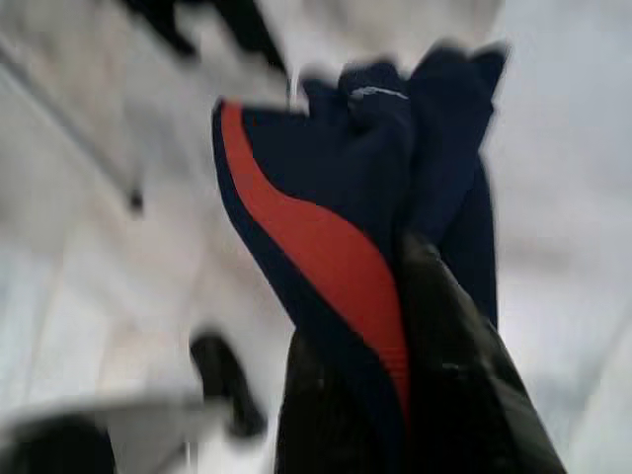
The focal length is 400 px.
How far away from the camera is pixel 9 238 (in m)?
0.79

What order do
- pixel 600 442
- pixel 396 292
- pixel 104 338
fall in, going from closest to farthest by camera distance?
pixel 396 292 < pixel 600 442 < pixel 104 338

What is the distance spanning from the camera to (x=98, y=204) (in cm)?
75.1

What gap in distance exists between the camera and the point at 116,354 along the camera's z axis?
70.4 cm

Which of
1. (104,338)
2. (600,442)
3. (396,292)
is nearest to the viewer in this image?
(396,292)

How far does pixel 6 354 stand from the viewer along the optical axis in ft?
2.46

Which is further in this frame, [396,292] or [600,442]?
[600,442]

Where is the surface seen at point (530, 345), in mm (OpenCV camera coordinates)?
(316, 163, 594)

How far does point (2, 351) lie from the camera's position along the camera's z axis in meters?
0.75

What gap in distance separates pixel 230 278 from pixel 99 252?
10.44 inches

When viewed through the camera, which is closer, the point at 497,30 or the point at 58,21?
the point at 497,30

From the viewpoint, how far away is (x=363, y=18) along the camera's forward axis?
2.275ft

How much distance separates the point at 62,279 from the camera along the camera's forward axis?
2.445 ft

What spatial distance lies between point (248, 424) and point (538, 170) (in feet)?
1.96

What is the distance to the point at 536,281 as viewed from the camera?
1.974ft

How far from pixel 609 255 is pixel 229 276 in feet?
1.93

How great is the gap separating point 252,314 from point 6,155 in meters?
0.65

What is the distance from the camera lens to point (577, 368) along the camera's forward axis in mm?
580

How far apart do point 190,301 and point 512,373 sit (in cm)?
68.0

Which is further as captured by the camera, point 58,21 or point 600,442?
point 58,21

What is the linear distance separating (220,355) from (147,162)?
1.230 ft

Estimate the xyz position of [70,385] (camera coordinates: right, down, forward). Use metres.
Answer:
(-0.444, 0.269, 0.715)

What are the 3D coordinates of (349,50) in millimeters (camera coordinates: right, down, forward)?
(54, -319, 691)
